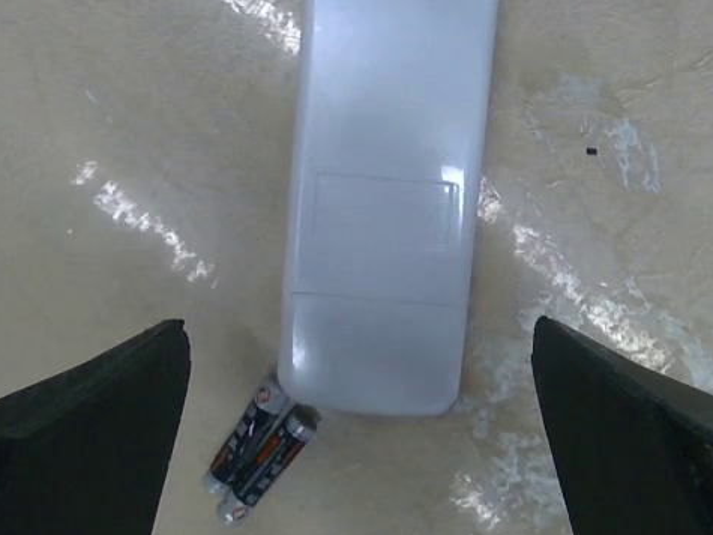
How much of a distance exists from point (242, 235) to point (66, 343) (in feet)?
0.227

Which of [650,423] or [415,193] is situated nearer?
[650,423]

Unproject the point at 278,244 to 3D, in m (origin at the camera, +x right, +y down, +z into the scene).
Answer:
(-0.024, -0.007, 0.185)

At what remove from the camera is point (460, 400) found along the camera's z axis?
188 millimetres

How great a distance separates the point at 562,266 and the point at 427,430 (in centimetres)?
6.7

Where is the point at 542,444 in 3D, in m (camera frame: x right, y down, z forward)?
(0.060, 0.056, 0.188)

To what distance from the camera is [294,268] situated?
169 millimetres

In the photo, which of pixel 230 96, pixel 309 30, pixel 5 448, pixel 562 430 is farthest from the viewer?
pixel 230 96

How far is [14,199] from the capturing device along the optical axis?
0.189 meters

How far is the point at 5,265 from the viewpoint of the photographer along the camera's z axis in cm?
19.2

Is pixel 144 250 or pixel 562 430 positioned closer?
pixel 562 430

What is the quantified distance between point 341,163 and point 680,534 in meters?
0.117

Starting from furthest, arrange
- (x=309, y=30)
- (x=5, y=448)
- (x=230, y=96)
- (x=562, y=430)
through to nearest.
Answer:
(x=230, y=96) > (x=309, y=30) > (x=562, y=430) > (x=5, y=448)

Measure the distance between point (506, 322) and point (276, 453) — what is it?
8.2 cm

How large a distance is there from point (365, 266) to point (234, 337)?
5.2 centimetres

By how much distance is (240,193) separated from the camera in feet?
0.603

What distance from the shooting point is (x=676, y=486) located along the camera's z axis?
0.262 ft

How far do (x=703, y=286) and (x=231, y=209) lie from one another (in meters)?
0.147

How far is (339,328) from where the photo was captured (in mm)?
170

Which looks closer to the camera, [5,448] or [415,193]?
[5,448]

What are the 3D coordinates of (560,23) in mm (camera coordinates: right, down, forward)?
(60, -72, 172)

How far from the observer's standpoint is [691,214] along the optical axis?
0.176 meters

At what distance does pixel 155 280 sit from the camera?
0.189 m
